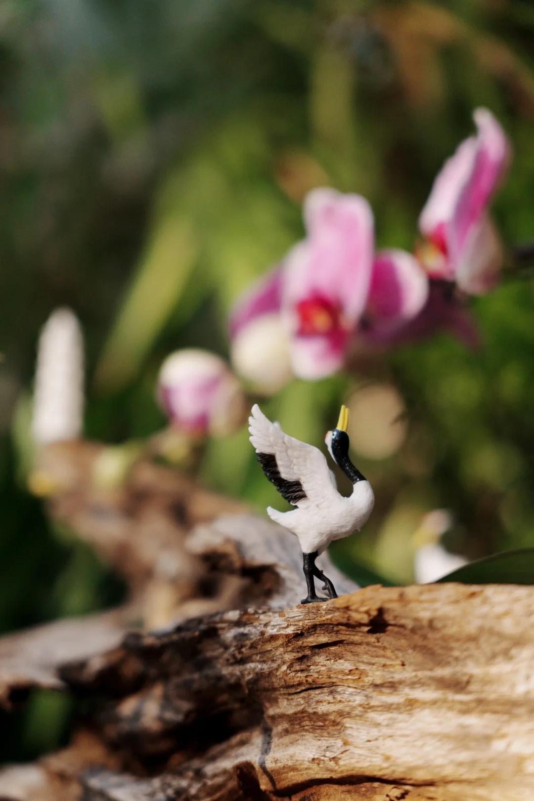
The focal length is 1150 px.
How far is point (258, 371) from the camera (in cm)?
31.8
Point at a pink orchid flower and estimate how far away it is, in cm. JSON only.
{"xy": [324, 296], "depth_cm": 30.7}
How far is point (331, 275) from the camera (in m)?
0.31
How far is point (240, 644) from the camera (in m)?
0.22
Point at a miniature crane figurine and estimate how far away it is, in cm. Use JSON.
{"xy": [311, 490], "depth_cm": 21.4}
